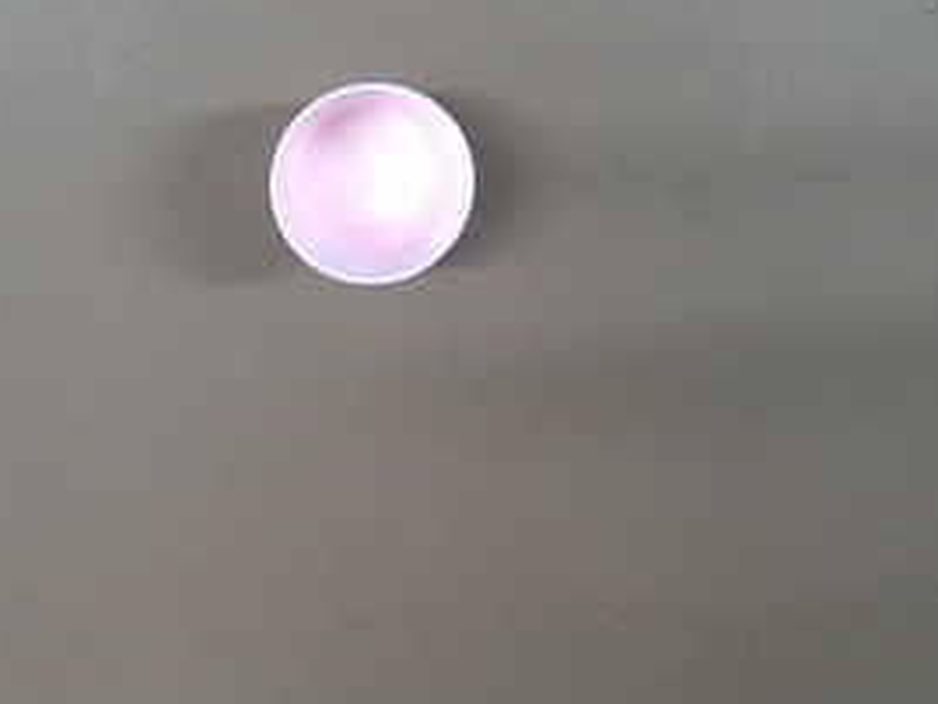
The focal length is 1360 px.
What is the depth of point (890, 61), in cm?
58.5
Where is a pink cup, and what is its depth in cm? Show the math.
Location: (369, 169)
Opposite edges: (271, 183), (474, 183)
Size in the image = 474 − 271 = 203 px
Real size ≈ 8.4 cm
Distance from the camera = focal length × real size ÷ size in the image = 1360 × 8.4 ÷ 203 = 56.3 cm
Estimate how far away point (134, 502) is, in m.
0.627
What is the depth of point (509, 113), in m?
0.591
